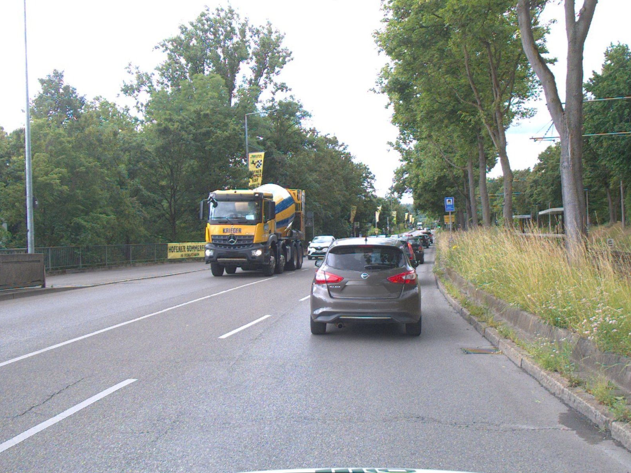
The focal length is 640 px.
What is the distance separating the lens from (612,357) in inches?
242

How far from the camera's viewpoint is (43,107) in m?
36.1

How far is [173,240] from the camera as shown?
1754 inches

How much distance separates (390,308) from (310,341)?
1.29 meters

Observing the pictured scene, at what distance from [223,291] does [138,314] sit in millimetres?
5531

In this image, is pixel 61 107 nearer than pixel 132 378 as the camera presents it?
No

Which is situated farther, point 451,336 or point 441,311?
point 441,311

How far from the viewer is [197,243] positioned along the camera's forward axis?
46189 mm

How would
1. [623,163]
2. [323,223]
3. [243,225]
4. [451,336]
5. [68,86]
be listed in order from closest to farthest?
1. [451,336]
2. [243,225]
3. [68,86]
4. [623,163]
5. [323,223]

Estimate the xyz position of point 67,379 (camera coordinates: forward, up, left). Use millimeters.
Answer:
(6929, -1464, 2668)

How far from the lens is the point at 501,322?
10061mm

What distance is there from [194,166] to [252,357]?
1528 inches

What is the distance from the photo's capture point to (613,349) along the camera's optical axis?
20.0 feet

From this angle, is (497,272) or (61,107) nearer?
(497,272)

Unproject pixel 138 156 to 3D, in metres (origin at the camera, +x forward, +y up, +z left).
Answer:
(40.41, 4.79, 11.13)

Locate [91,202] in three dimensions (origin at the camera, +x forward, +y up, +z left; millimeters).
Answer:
(32367, 1636, 11255)

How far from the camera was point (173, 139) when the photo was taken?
42.8 metres

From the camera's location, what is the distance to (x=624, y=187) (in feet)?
184

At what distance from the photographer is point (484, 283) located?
13466 millimetres

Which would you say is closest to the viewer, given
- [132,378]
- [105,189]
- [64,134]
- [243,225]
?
[132,378]

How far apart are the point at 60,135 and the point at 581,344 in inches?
1178

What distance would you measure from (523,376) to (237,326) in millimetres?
5492

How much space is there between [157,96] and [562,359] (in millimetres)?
48896
